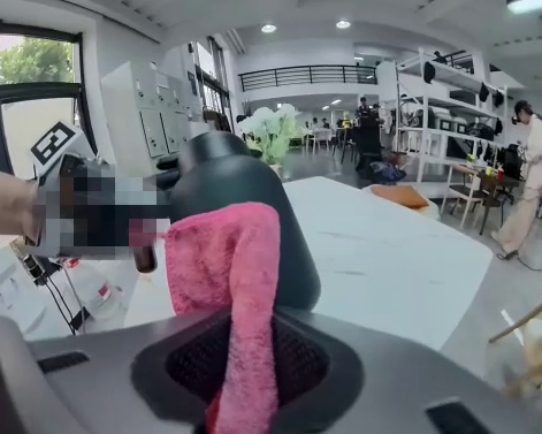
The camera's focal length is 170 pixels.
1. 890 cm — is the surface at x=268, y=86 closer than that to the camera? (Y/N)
Y
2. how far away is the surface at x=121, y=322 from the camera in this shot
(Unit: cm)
about 87.9 cm
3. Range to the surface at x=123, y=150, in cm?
about 121.1 cm
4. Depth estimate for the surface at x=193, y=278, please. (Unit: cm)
about 10.3 cm
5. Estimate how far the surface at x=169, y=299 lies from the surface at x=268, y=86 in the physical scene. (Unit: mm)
about 5962 mm
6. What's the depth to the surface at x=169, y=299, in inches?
about 9.2 in
